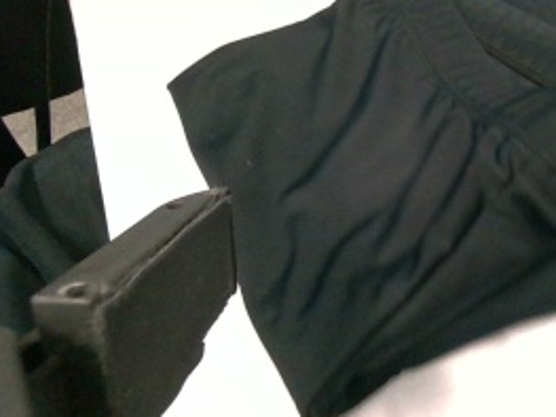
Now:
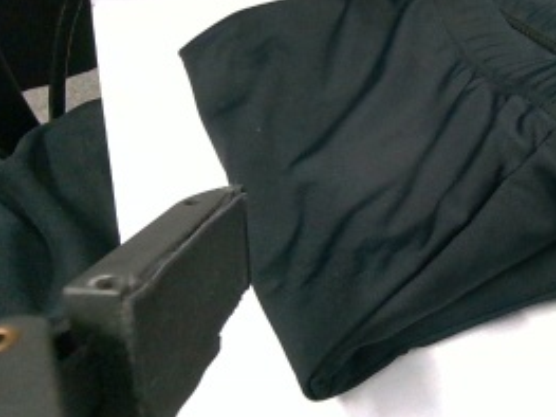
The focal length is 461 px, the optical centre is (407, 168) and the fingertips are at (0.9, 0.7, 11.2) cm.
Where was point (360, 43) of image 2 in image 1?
[344, 73]
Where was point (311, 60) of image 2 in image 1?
[298, 91]
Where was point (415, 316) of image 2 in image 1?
[405, 341]
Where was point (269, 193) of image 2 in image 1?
[262, 226]
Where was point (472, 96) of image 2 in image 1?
[453, 125]
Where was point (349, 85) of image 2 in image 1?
[336, 115]
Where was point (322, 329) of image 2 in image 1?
[318, 358]
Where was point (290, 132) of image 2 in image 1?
[280, 164]
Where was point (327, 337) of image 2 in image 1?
[323, 365]
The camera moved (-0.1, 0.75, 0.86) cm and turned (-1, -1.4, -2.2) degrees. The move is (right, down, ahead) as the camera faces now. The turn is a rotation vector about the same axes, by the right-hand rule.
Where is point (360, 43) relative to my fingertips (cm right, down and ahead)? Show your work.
In image 1: (344, 73)
Lens distortion: small
Corrected for the turn = (344, 73) rotated by (1, 1.4, 2.2) degrees = (359, 63)
Disparity in y = 63 - 43 = 20 px
Pixels from centre = 63 - 168 = -105 px
Depth = (focal length * move down - pixels from centre * move ahead) / disparity = (461 * 0.75 - (-105) * 0.86) / 20 = (345.75 - (-90.3)) / 20 = 436.05 / 20 = 21.8 cm
Right of the camera = (x - centre x) * depth / focal length = (360 - 407) * 21.8 / 461 = -2.2 cm
Down from the camera = (y - centre y) * depth / focal length = (43 - 168) * 21.8 / 461 = -5.9 cm
From the fingertips = (right, down, depth) - fingertips = (-2.2, -5.9, 21.8) - (0.9, 0.7, 11.2) = (-3.1, -6.6, 10.6) cm
If I closed now, would that point be between the fingertips? no
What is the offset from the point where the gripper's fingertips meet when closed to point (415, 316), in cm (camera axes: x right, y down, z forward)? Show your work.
In image 1: (405, 341)
Lens distortion: small
Corrected for the turn = (405, 341) rotated by (1, 1.4, 2.2) degrees = (410, 332)
Disparity in y = 332 - 316 = 16 px
Pixels from centre = 332 - 168 = 164 px
Depth = (focal length * move down - pixels from centre * move ahead) / disparity = (461 * 0.75 - 164 * 0.86) / 16 = (345.75 - 141.04) / 16 = 204.71 / 16 = 12.8 cm
Right of the camera = (x - centre x) * depth / focal length = (415 - 407) * 12.8 / 461 = 0.2 cm
Down from the camera = (y - centre y) * depth / focal length = (316 - 168) * 12.8 / 461 = 4.1 cm
From the fingertips = (right, down, depth) - fingertips = (0.2, 4.1, 12.8) - (0.9, 0.7, 11.2) = (-0.7, 3.4, 1.6) cm
If I closed now, would that point be between the fingertips? no
